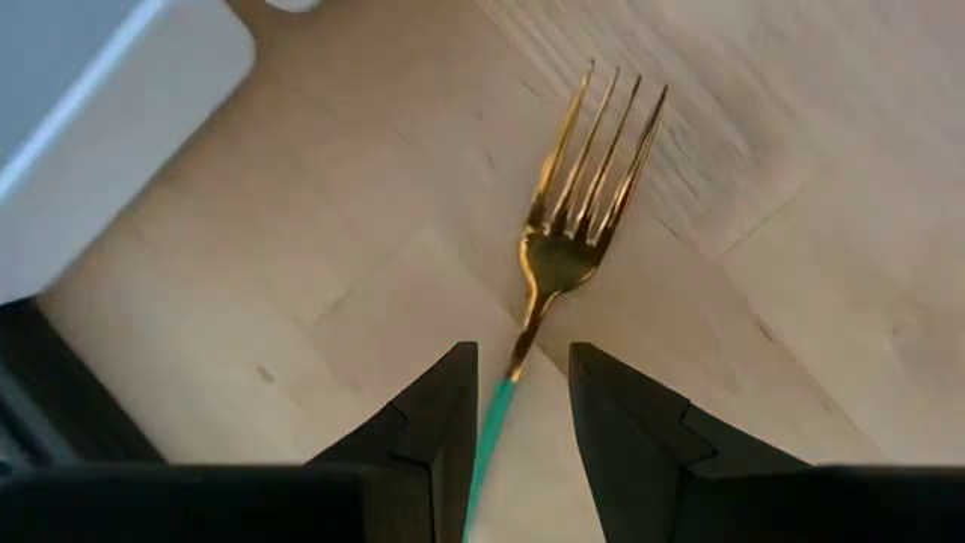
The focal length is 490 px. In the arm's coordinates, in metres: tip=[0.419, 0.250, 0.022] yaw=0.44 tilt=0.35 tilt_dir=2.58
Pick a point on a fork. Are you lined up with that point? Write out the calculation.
Fork: at (561, 263)
Where the gripper would land: (537, 349)
Gap right in the image: about 0.007 m
Gap up in the image: about 0.021 m
Image right, in the arm's axes = (cos(yaw), sin(yaw)) = (cos(0.44), sin(0.44)) = (0.905, 0.426)
Image up, in the arm's axes = (-sin(yaw), cos(yaw)) = (-0.426, 0.905)
Move = gap right * image right + gap up * image up = 0.007 * (0.905, 0.426) + 0.021 * (-0.426, 0.905) = (-0.003, 0.022) m
New position = tip + move = (0.419, 0.250) + (-0.003, 0.022) = (0.416, 0.272) m
Length of the move = sqrt((-0.003)^2 + 0.022^2) = 0.022 m
Lined up (within 0.02 m)? 0.022 >= 0.02, so no
